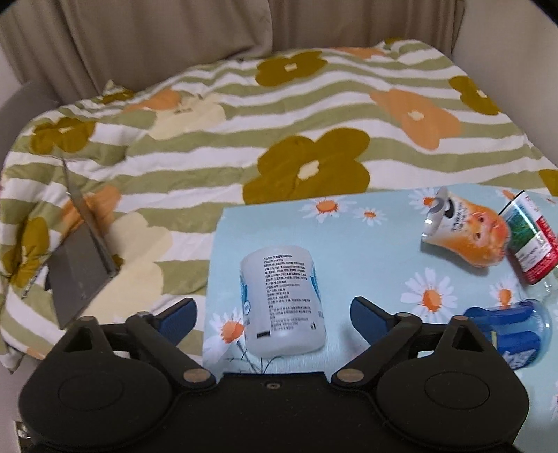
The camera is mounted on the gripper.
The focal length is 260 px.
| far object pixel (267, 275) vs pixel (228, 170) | pixel (228, 170) |
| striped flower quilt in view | yes |
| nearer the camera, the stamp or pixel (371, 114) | can't see any stamp |
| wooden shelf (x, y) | not visible |
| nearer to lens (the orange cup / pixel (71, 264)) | the orange cup |
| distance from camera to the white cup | 6.7 inches |
